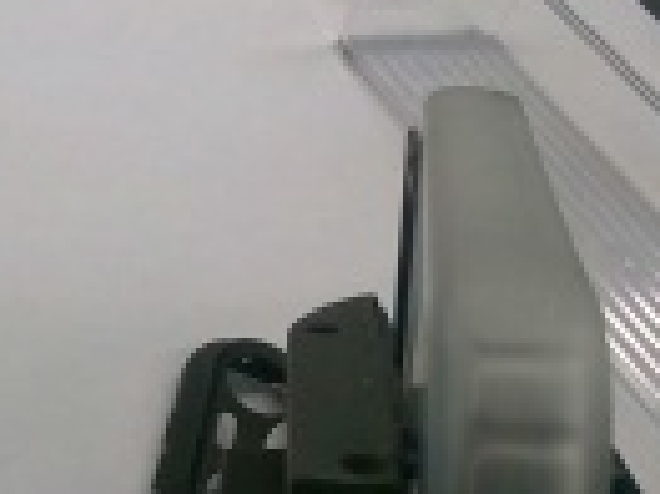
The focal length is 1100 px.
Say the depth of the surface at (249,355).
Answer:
27.2 cm
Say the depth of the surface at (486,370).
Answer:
7.5 cm
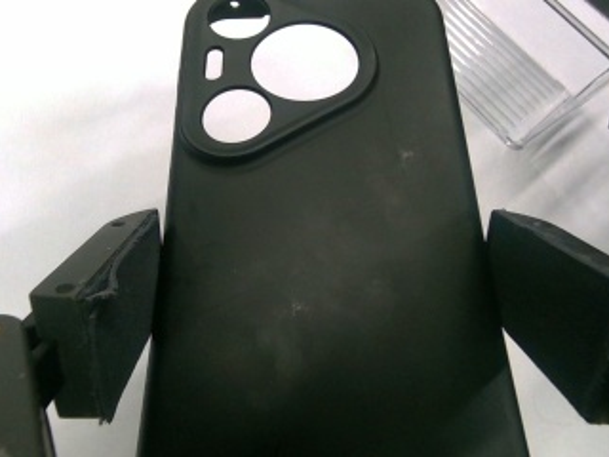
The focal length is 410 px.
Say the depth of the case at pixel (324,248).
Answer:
9.8 cm
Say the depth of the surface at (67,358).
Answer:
6.7 cm
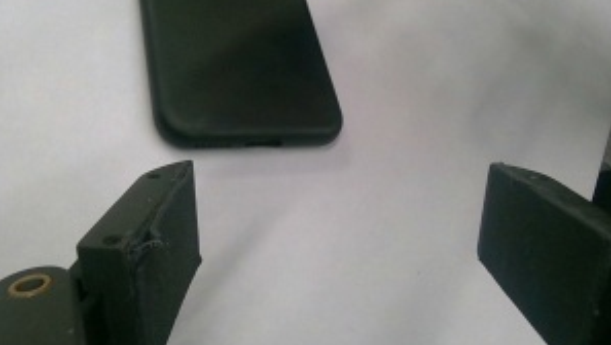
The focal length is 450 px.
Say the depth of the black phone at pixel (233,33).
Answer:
18.9 cm
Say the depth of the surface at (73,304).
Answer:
6.2 cm
